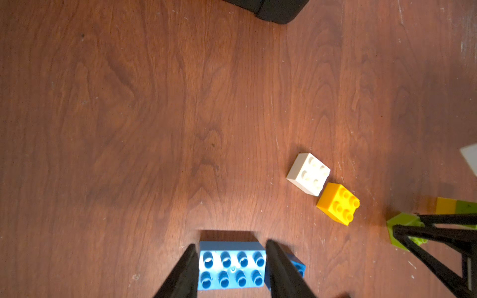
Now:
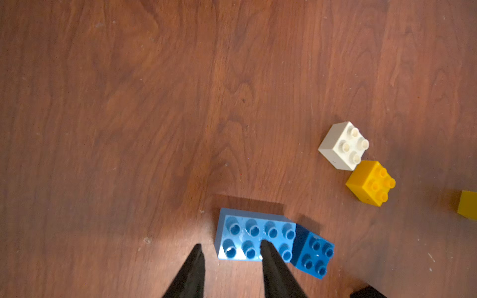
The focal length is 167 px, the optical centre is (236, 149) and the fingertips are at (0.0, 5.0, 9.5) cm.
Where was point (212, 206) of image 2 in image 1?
[191, 240]
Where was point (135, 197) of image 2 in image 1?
[123, 241]
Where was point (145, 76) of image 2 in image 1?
[125, 137]
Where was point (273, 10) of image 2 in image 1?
[234, 63]
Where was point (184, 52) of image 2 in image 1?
[157, 112]
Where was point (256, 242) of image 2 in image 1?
[230, 271]
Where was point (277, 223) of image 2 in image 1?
[248, 253]
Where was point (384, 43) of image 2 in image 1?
[342, 73]
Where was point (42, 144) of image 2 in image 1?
[43, 206]
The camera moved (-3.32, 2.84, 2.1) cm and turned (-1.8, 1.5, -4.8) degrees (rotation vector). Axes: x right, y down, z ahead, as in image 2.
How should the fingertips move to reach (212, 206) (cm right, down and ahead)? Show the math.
Same point in image 1: (191, 240)
Lens distortion: small
Corrected for the turn = (191, 240) rotated by (1.8, -1.5, 4.8) degrees = (180, 230)
Disparity in x = 180 - 212 = -32 px
Pixels from centre = 180 - 236 = -56 px
Depth = (focal length · move right - pixels from centre · move ahead) / disparity = (167 · (-3.32) - (-56) · 2.1) / (-32) = (-554.44 - (-117.6)) / (-32) = -436.84 / (-32) = 13.7 cm
Right of the camera ≈ -1.9 cm
Down from the camera ≈ 4.3 cm
Offset = (right, down, depth) - fingertips = (-1.9, 4.3, 13.7) - (0.0, 5.0, 9.5) = (-1.9, -0.7, 4.2) cm
Between the fingers? no
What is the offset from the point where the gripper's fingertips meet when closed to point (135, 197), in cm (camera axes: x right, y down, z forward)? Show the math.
Same point in image 1: (123, 241)
Lens distortion: small, but non-square pixels can throw off triangulation
Estimated depth ≈ 12.4 cm
Right of the camera ≈ -7.5 cm
Down from the camera ≈ 3.3 cm
Offset = (right, down, depth) - fingertips = (-7.5, 3.3, 12.4) - (0.0, 5.0, 9.5) = (-7.5, -1.7, 2.9) cm
Between the fingers? no
